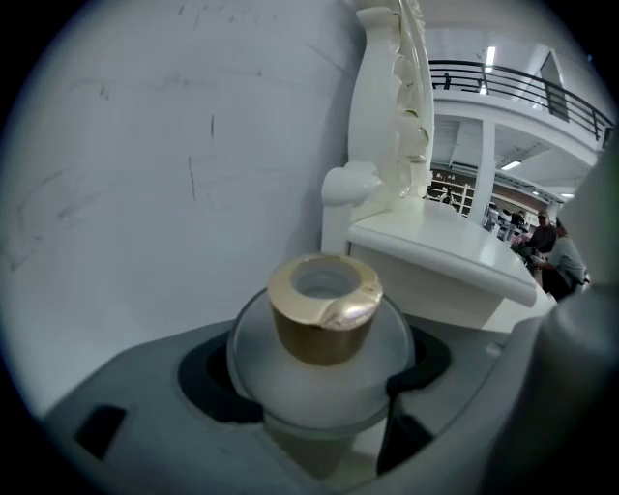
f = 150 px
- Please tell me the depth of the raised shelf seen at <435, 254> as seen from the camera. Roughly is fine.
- 79 millimetres.
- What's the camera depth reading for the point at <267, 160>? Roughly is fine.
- 92 millimetres.
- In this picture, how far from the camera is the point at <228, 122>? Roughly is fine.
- 65 millimetres.
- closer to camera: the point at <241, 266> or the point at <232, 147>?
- The point at <232, 147>.
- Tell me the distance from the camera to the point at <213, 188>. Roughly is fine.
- 74 millimetres.
